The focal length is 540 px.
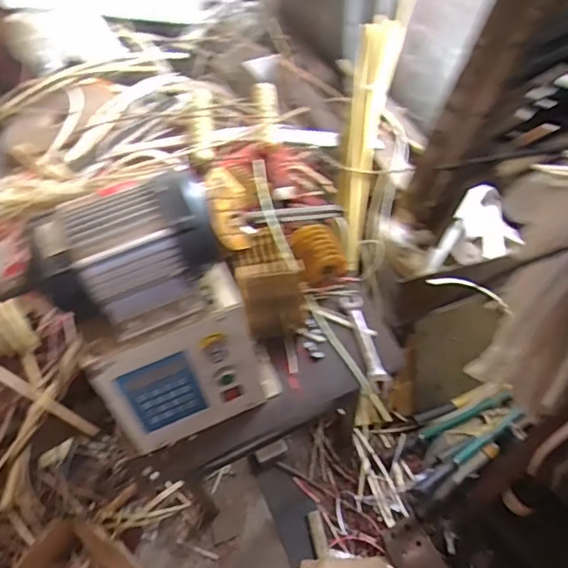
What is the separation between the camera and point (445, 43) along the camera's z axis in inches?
58.32

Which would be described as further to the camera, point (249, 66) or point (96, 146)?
point (249, 66)

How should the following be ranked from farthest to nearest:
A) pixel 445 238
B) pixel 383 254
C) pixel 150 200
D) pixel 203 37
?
pixel 203 37 > pixel 383 254 > pixel 445 238 > pixel 150 200

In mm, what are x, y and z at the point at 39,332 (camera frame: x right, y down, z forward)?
(-450, 89, 987)

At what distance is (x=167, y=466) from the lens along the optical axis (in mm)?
847

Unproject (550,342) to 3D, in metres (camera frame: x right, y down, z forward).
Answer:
(0.307, 0.067, 0.621)

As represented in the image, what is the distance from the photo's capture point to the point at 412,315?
1199 mm

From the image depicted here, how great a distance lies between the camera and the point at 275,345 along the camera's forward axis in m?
0.902

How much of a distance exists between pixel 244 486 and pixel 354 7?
50.75 inches

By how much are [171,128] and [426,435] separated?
3.187 ft

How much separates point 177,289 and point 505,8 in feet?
2.537

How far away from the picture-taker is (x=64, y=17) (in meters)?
1.311

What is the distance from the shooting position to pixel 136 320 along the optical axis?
0.685 m

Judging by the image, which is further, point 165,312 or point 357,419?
point 357,419

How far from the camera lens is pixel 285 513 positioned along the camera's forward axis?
1289 mm

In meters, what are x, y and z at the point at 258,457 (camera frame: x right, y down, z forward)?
(-0.064, 0.433, 1.338)

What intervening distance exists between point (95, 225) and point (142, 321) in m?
0.135

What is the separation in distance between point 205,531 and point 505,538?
67.3 cm

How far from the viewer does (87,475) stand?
139.1cm

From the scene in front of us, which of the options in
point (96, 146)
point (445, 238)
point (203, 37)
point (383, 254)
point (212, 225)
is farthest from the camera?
point (203, 37)

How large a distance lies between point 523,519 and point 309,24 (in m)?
1.444

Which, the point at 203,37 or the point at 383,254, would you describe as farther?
the point at 203,37

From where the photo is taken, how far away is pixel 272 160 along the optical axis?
44.36 inches
